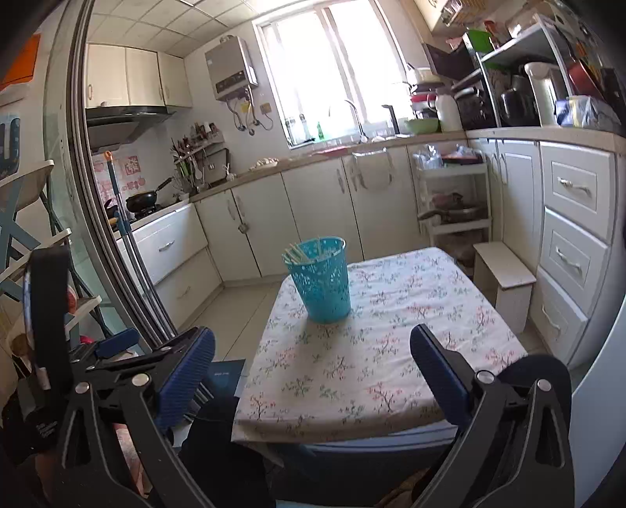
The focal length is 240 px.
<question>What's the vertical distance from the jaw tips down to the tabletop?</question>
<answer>Around 23.8 centimetres</answer>
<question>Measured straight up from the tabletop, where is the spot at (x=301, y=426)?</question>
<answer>Around 0.0 centimetres</answer>
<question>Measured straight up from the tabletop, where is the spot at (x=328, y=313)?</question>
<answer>Around 2.5 centimetres</answer>
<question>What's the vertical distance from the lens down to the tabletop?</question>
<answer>Around 31.9 centimetres</answer>
